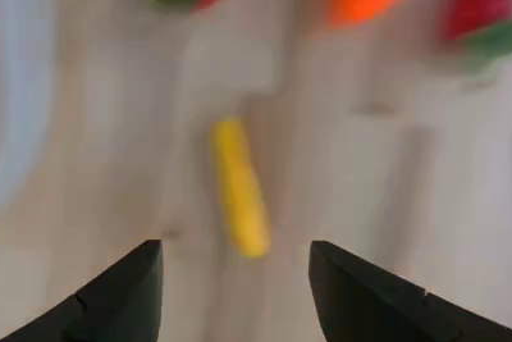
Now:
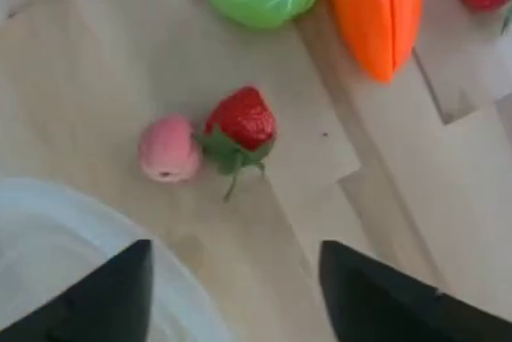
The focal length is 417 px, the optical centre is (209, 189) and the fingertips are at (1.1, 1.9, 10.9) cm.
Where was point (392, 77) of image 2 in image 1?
[345, 27]
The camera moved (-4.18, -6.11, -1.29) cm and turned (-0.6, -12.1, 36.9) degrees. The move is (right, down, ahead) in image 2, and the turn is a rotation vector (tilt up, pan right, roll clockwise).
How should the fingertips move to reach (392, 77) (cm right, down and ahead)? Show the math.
In image 1: (345, 27)
Lens distortion: small
With the camera's turn undone = (345, 27) rotated by (0.6, 12.1, -36.9) degrees = (305, -70)
Disparity in y = -70 - 77 = -147 px
Pixels from centre = -70 - 189 = -259 px
Depth = (focal length × move down - pixels from centre × move ahead) / disparity = (417 × (-6.11) - (-259) × (-1.29)) / (-147) = (-2547.87 - 334.11) / (-147) = -2881.98 / (-147) = 19.6 cm
Right of the camera = (x - centre x) × depth / focal length = (392 - 209) × 19.6 / 417 = 8.6 cm
Down from the camera = (y - centre y) × depth / focal length = (77 - 189) × 19.6 / 417 = -5.3 cm
From the fingertips = (right, down, depth) - fingertips = (8.6, -5.3, 19.6) - (1.1, 1.9, 10.9) = (7.5, -7.2, 8.7) cm
Between the fingers? no
